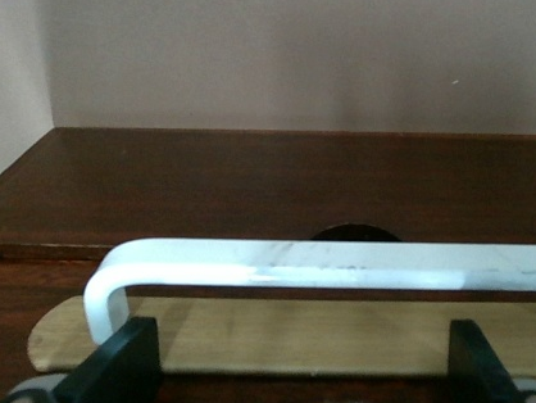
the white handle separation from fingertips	5.9 centimetres
